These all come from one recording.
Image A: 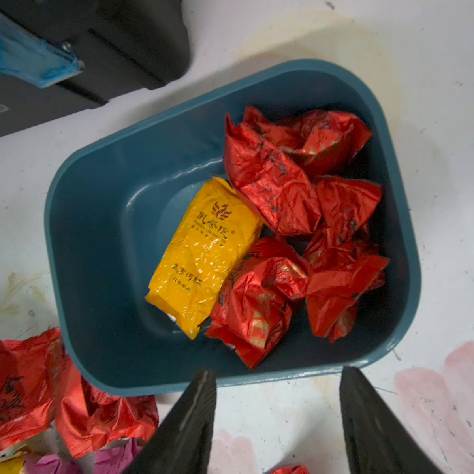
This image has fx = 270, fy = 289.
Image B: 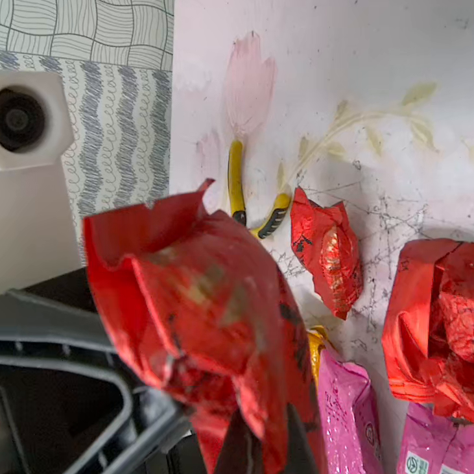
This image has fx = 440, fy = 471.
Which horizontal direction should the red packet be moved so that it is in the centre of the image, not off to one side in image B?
left
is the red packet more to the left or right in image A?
left
